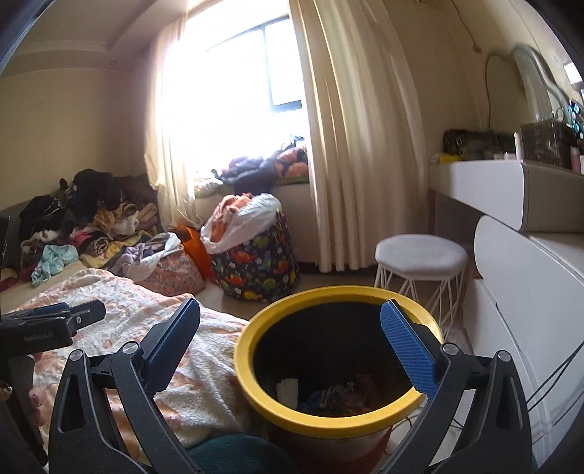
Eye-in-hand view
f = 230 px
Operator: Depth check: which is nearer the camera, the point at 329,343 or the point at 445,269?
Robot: the point at 329,343
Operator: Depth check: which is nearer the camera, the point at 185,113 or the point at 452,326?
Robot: the point at 452,326
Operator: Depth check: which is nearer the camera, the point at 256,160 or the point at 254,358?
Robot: the point at 254,358
